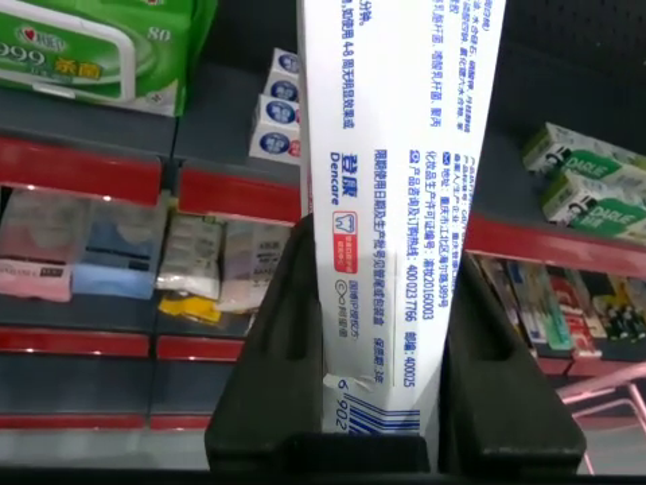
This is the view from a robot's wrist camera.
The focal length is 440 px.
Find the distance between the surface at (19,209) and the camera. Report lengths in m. Approx. 0.703 meters.
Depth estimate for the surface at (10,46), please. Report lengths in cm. Approx. 32.4 centimeters.
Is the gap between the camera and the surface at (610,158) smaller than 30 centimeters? No.
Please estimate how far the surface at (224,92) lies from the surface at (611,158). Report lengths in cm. Approx. 47.7 centimeters.
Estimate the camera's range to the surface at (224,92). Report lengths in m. Approx. 0.445 meters.
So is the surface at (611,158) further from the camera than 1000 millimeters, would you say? No.
